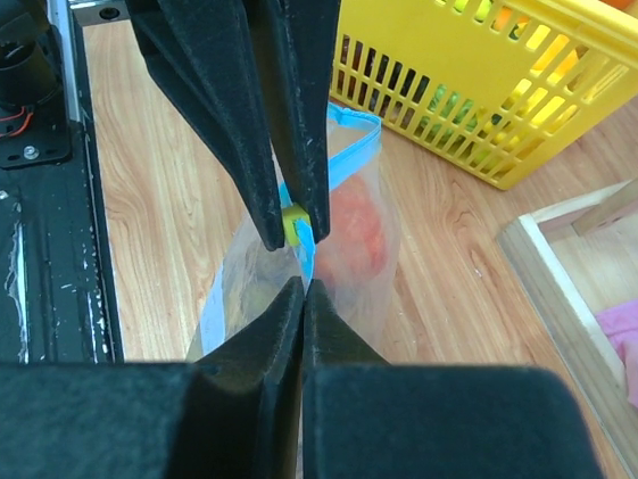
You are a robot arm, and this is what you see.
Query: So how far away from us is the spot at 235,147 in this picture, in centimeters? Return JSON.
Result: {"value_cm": 11.7}
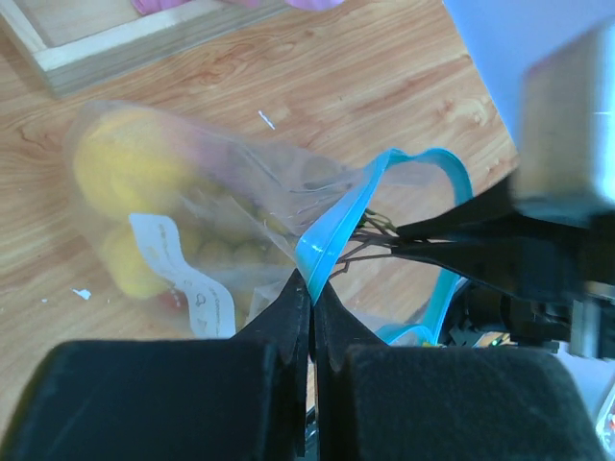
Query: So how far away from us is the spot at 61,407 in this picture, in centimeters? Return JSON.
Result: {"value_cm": 3.0}
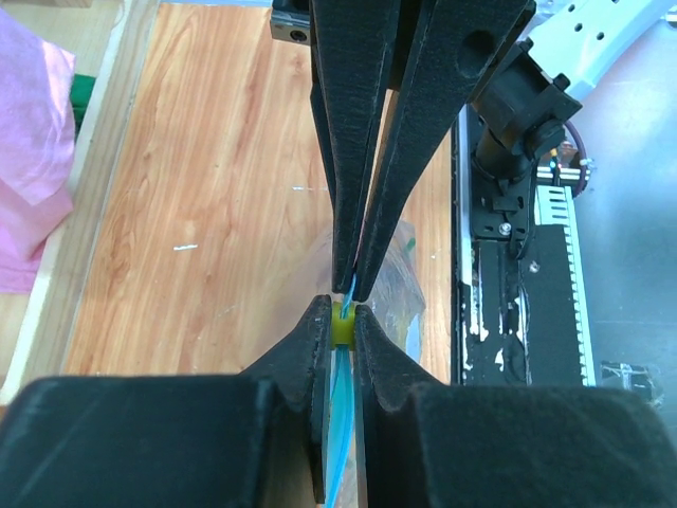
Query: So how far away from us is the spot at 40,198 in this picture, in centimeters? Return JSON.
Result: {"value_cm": 29.0}
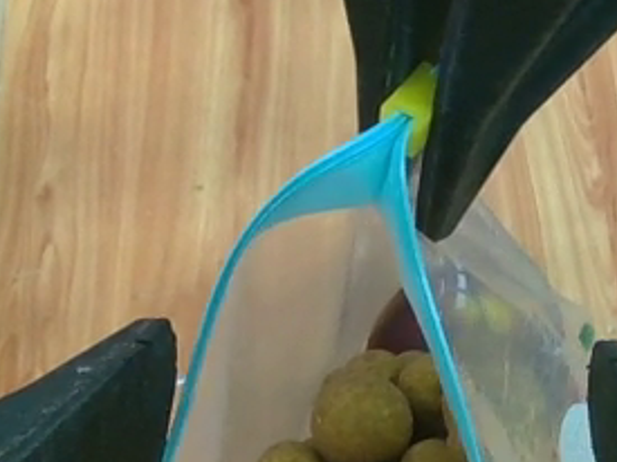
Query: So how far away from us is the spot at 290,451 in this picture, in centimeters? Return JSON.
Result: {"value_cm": 22.8}
